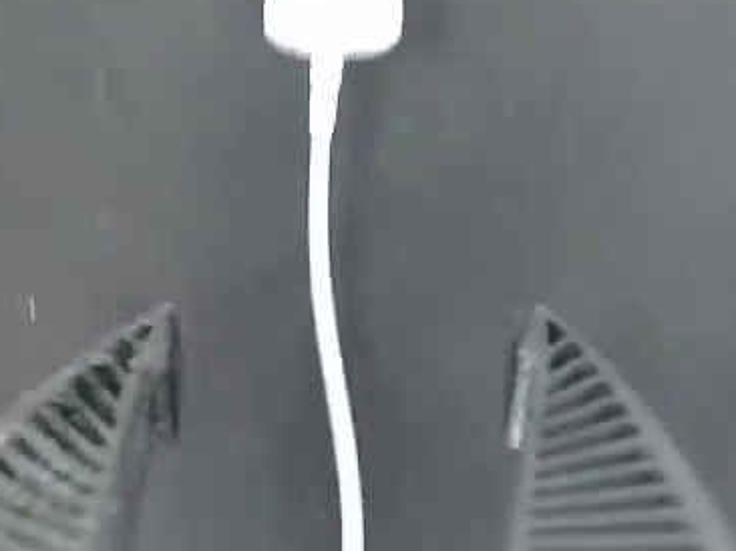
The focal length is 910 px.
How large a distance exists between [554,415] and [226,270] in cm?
7.1

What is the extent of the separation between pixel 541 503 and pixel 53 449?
5.3 cm

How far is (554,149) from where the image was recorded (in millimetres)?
184

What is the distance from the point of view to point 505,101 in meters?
0.182

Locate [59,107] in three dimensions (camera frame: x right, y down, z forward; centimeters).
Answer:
(-5.5, -3.0, 15.7)

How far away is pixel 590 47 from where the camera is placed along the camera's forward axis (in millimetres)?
188

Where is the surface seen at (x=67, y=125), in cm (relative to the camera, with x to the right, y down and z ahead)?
(-5.4, -2.7, 15.7)

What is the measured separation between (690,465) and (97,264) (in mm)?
119

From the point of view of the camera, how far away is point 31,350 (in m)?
0.152

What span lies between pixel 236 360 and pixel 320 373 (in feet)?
0.051

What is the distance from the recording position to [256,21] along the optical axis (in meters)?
0.169

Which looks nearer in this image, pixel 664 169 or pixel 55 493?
pixel 55 493

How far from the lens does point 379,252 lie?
0.172 metres

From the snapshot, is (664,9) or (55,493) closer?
(55,493)

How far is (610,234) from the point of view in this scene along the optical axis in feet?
0.609

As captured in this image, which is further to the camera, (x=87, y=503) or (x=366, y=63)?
(x=366, y=63)

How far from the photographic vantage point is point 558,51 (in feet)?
0.610

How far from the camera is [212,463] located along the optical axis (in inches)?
6.27

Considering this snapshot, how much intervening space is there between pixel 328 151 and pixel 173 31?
0.120 ft

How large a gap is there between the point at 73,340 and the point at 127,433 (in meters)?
0.054

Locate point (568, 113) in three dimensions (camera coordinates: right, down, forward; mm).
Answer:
(40, -32, 186)
